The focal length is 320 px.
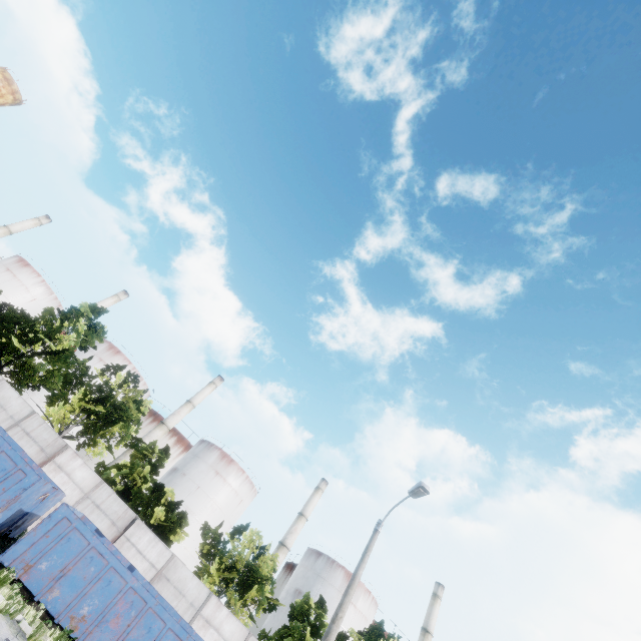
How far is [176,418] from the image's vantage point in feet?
160

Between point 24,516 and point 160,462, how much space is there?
1356 cm

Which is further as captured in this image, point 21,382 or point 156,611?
point 21,382

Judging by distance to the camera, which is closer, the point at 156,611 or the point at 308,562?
the point at 156,611

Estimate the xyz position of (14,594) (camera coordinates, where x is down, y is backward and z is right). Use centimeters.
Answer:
(837, -980, -935)

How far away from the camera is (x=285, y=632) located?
2133 cm

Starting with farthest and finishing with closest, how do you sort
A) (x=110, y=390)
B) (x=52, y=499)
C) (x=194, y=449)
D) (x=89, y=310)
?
(x=194, y=449) → (x=89, y=310) → (x=110, y=390) → (x=52, y=499)

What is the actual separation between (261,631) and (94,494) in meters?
15.0

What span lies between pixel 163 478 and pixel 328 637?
45.4 meters

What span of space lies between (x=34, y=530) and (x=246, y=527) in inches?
595

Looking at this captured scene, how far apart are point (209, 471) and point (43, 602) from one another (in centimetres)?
3919

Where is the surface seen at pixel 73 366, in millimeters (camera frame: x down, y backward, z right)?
(3408, -23969, -18463)

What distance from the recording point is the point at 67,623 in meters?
10.5

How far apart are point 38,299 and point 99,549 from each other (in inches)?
2291

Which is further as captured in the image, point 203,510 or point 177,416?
point 177,416

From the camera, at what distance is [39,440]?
18.2 metres

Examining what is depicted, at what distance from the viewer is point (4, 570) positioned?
10.2 metres

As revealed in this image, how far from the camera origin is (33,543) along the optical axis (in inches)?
441

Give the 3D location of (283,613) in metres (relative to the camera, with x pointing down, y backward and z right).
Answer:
(40.22, -44.00, -5.02)

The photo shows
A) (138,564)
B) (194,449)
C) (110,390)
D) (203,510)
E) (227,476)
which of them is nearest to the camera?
(138,564)

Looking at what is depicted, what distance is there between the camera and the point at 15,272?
52.0m

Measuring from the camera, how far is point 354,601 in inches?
1758

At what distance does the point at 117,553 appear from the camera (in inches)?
590
